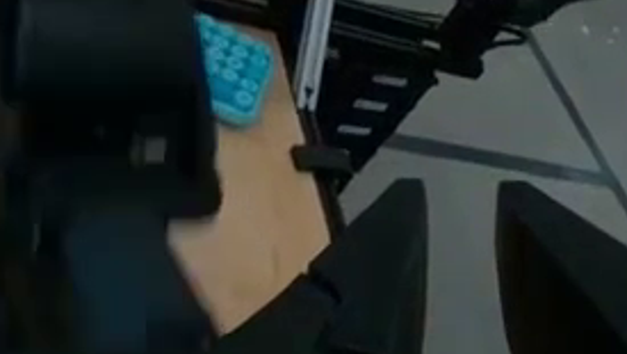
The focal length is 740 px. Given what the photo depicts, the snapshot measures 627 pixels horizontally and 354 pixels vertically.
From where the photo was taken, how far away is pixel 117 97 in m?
0.27

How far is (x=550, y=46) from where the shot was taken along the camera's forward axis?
3100 millimetres

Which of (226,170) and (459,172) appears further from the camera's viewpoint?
(459,172)

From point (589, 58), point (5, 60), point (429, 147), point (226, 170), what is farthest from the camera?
point (589, 58)

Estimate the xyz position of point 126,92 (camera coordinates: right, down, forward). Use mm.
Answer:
(-65, -30, 269)

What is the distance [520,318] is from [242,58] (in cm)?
62.9

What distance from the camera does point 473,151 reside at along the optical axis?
7.911 ft

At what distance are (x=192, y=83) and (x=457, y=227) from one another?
1932mm

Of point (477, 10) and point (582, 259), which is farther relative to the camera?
point (477, 10)

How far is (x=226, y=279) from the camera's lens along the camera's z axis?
22.45 inches

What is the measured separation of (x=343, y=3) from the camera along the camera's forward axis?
0.83 m

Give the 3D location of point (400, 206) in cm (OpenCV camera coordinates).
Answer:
(1.1, 0.4, 9.5)

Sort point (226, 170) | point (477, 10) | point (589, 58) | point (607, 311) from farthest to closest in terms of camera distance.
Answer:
point (589, 58) → point (477, 10) → point (226, 170) → point (607, 311)

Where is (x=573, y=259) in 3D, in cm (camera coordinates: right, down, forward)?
(2.8, 0.9, 7.7)

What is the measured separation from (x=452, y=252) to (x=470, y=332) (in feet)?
0.81

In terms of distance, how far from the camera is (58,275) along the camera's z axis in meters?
0.24

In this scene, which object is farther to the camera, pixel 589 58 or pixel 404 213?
pixel 589 58

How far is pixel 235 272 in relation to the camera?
57.8cm

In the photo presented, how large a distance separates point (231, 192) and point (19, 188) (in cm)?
37.2

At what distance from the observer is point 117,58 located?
0.26 metres

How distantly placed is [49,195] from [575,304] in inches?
8.40

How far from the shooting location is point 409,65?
865 millimetres

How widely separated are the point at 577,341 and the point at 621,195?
277.9cm
